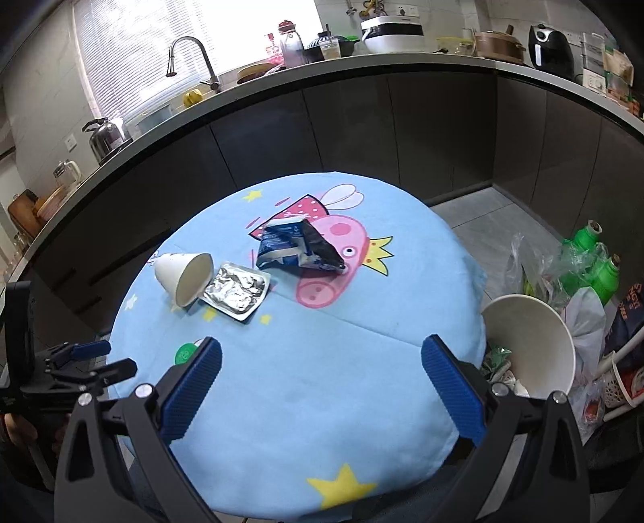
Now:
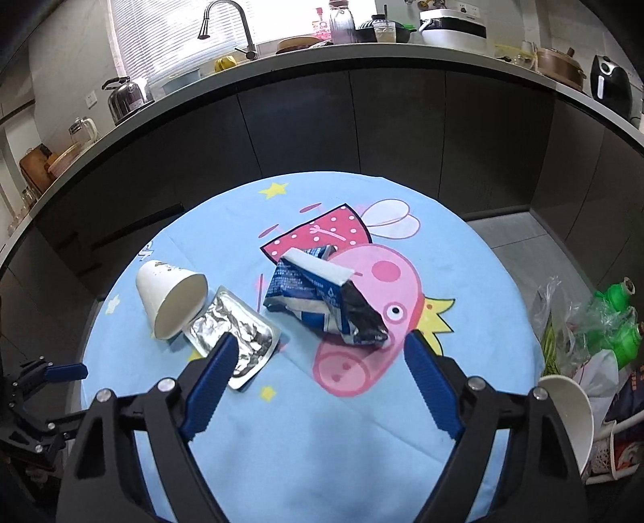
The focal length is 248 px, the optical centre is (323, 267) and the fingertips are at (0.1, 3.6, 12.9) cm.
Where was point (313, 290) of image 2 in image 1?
[288, 242]
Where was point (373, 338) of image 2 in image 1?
[333, 264]
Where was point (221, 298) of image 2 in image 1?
[225, 267]
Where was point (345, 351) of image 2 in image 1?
[317, 280]
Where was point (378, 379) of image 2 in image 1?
[342, 293]
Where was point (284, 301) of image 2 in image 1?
[270, 255]
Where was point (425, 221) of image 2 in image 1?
[367, 193]
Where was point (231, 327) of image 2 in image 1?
[234, 284]
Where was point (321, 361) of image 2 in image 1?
[301, 290]
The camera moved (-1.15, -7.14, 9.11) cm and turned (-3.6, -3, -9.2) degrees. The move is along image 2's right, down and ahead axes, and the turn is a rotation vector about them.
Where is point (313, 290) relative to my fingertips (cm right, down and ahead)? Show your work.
In image 1: (288, 242)
Lens distortion: small
With the camera's turn undone = (288, 242) rotated by (3.6, 3, 9.2) degrees = (307, 222)
Shift in y = 222 − 290 = -68 px
Pixels from centre = 222 − 267 = -45 px
Depth = (focal length × move down − pixels from centre × move ahead) ÷ shift = (248 × (-7.14) − (-45) × 9.11) ÷ (-68) = (-1770.72 − (-409.95)) ÷ (-68) = -1360.77 ÷ (-68) = 20.0 cm
Right of the camera = (x − centre x) × depth ÷ focal length = (313 − 323) × 20.0 ÷ 248 = -0.8 cm
Down from the camera = (y − centre y) × depth ÷ focal length = (290 − 267) × 20.0 ÷ 248 = 1.9 cm
From the fingertips = (right, down, depth) − fingertips = (-0.8, 1.9, 20.0) − (0.1, 3.6, 12.9) = (-0.9, -1.7, 7.1) cm
Would closing now pinch that exact spot? no
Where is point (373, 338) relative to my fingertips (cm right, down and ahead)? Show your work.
In image 1: (333, 264)
Lens distortion: small
With the camera's turn undone = (333, 264) rotated by (3.6, 3, 9.2) degrees = (348, 251)
Shift in y = 251 − 338 = -87 px
Pixels from centre = 251 − 267 = -16 px
Depth = (focal length × move down − pixels from centre × move ahead) ÷ shift = (248 × (-7.14) − (-16) × 9.11) ÷ (-87) = (-1770.72 − (-145.76)) ÷ (-87) = -1624.96 ÷ (-87) = 18.7 cm
Right of the camera ≈ 3.9 cm
Down from the camera ≈ 5.5 cm
From the fingertips = (right, down, depth) − fingertips = (3.9, 5.5, 18.7) − (0.1, 3.6, 12.9) = (3.8, 1.9, 5.8) cm
Would closing now pinch that exact spot? no
